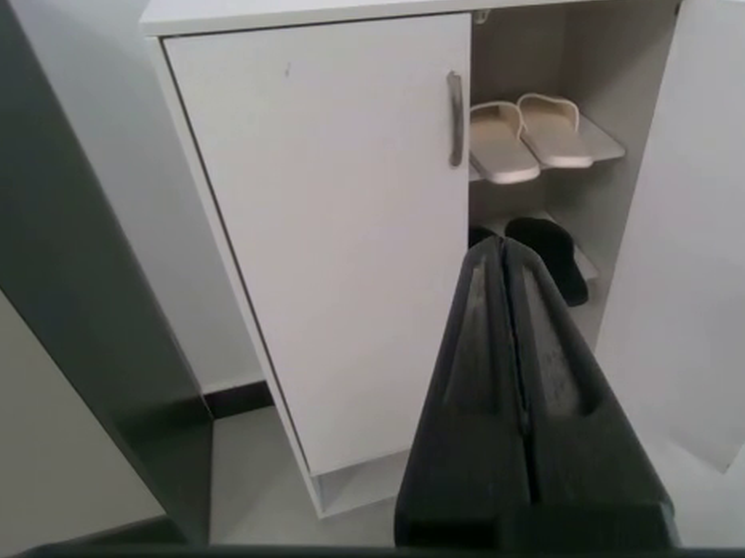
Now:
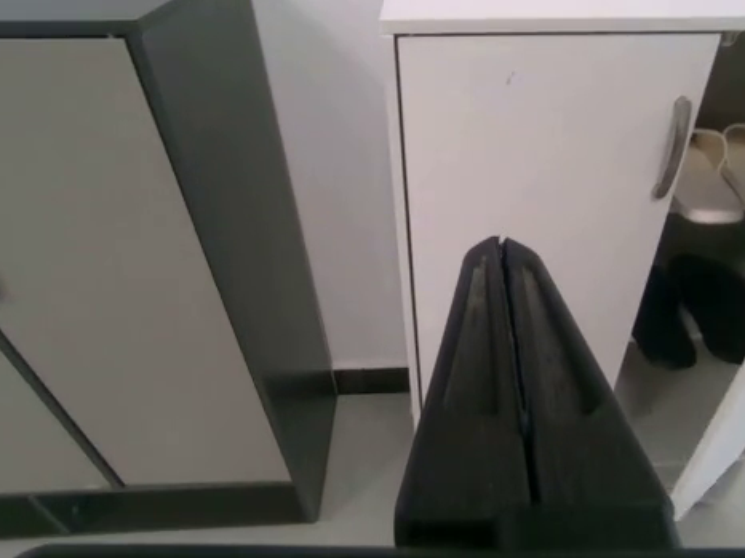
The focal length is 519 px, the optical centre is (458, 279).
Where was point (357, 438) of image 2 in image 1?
[241, 458]
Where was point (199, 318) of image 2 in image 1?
[15, 358]
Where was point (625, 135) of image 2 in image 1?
[409, 111]
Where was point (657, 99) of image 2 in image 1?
[429, 76]
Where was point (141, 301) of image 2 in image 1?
out of view
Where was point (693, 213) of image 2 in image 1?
[497, 176]
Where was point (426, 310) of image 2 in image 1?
[263, 306]
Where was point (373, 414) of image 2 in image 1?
[255, 431]
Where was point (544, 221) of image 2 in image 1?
[356, 201]
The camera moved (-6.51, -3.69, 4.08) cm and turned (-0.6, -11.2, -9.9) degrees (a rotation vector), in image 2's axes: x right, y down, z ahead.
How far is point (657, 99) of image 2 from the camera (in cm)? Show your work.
Match in image 1: (429, 76)
Lens distortion: small
With the camera's turn undone = (429, 76) rotated by (0.6, 11.2, 9.9) degrees = (567, 73)
Shift in x = 567 - 657 = -90 px
Pixels from centre = 567 - 458 = 109 px
Depth = (focal length · move right - pixels from centre · move ahead) / shift = (519 · (-6.51) - 109 · 4.08) / (-90) = (-3378.69 - 444.72) / (-90) = -3823.41 / (-90) = 42.5 cm
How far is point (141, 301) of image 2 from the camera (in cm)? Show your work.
Match in image 1: out of view, so can't triangulate
Depth ≈ 51.5 cm
